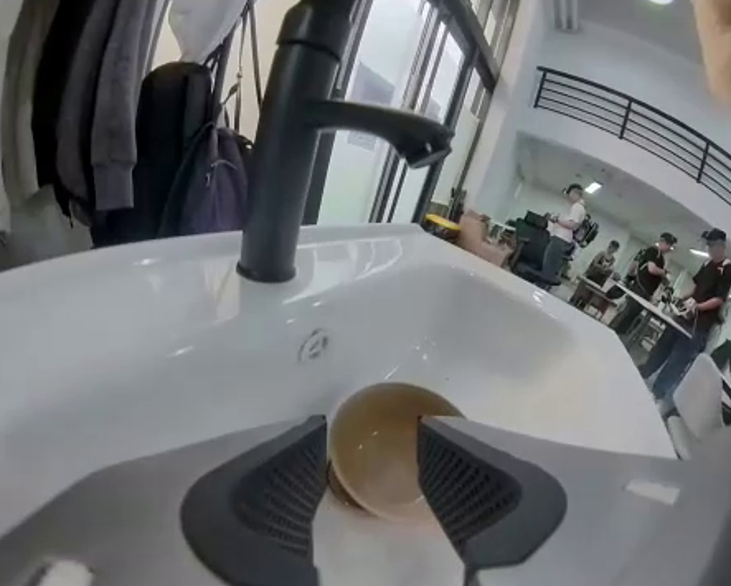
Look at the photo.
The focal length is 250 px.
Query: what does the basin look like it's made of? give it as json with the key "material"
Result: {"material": "ceramic"}
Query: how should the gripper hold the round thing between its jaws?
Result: gently, by its opposite sides
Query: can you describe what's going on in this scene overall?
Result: a gripper with two dark ridged jaws is reaching into a white sink, with a round tan bowl or cup between them. clothes and bags hang on the left near some glass doors. in the background, a few people are standing around tables in a bright room with a railing above.
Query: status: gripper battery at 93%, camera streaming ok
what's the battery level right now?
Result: 93%
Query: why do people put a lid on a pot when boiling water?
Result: it traps the heat so the water boils faster.
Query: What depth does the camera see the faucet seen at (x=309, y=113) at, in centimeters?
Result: 12.4 centimetres
